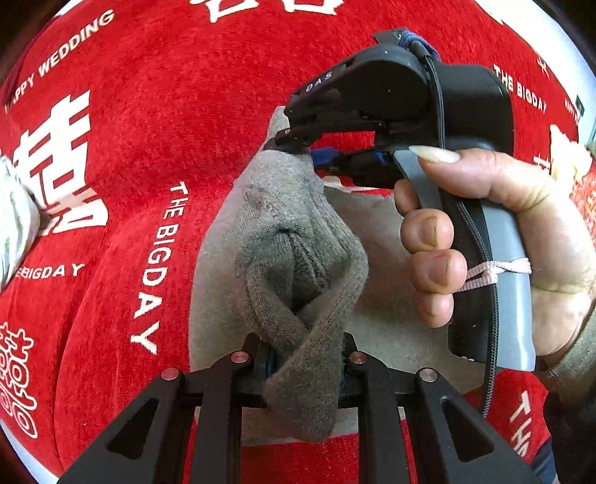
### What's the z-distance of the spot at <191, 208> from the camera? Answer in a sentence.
From the look of it, the spot at <191, 208> is 31.7 centimetres from the camera.

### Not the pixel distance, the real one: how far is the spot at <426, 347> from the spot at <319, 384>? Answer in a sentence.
The distance of the spot at <426, 347> from the spot at <319, 384> is about 14.7 centimetres.

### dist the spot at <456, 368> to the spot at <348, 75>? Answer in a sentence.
The Euclidean distance from the spot at <456, 368> to the spot at <348, 75> measures 23.1 centimetres.

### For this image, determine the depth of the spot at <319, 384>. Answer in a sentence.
The estimated depth of the spot at <319, 384> from the camera is 6.9 centimetres.

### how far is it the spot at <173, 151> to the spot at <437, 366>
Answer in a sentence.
As the crow flies, the spot at <173, 151> to the spot at <437, 366> is 40.0 centimetres.

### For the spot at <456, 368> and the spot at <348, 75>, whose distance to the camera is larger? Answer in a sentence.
Of the pair the spot at <456, 368> and the spot at <348, 75>, the one farther out is the spot at <456, 368>.

